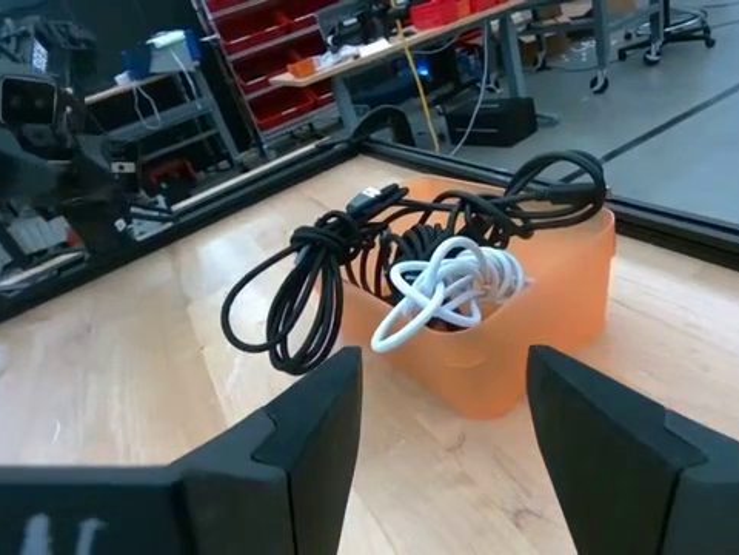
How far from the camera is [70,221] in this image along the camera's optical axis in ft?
2.017

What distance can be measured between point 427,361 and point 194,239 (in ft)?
1.570

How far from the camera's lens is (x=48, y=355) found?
1.639 ft

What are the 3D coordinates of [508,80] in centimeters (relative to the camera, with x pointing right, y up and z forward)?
(91.3, 128.2, 319.7)

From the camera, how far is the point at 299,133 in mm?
4130

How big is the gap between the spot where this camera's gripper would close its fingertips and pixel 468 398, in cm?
15.4

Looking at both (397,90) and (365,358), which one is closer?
(365,358)

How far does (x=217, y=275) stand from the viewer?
1.749 feet

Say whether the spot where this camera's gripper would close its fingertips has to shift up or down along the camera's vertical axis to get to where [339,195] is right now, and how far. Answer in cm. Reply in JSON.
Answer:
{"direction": "up", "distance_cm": 12.1}

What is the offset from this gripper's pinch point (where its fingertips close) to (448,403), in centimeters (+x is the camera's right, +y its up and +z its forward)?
(2.8, -5.1, 16.7)

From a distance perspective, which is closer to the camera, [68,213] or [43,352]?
[43,352]

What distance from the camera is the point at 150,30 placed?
11.985 ft

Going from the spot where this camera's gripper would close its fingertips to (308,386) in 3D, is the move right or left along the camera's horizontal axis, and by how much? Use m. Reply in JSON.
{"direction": "left", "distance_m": 0.026}

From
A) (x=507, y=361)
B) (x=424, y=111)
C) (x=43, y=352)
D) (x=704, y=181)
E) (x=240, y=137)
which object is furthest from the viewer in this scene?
(x=240, y=137)

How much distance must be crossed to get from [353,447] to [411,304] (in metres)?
0.127

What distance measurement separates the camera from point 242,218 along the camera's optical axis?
0.664 metres

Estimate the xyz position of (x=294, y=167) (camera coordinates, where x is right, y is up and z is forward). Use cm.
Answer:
(-10.6, 15.8, 72.2)

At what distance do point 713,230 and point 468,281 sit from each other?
0.620 feet

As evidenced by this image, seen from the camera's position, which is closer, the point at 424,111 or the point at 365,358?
the point at 365,358

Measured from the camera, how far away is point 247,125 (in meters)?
3.947

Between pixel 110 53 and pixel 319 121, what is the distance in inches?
61.48

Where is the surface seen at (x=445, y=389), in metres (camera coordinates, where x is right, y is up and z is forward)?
(0.041, -0.059, 0.262)

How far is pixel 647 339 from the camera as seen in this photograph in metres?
0.266

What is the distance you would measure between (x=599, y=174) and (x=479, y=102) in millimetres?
3102

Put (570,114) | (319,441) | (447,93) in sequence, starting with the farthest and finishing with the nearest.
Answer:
1. (447,93)
2. (570,114)
3. (319,441)

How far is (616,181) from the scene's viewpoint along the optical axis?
2.189m
